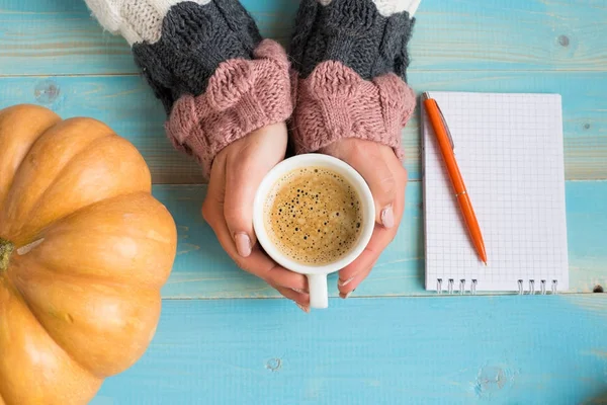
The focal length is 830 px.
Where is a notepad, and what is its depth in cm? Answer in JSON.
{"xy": [498, 194], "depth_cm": 69.7}
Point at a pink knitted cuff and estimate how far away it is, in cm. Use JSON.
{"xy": [233, 103], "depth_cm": 62.2}
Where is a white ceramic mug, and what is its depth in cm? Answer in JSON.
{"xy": [316, 269], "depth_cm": 59.3}
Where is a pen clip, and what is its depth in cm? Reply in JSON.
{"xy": [441, 118], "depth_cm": 69.2}
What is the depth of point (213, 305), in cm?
68.9
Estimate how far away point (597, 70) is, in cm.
71.7
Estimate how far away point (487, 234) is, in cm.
69.5
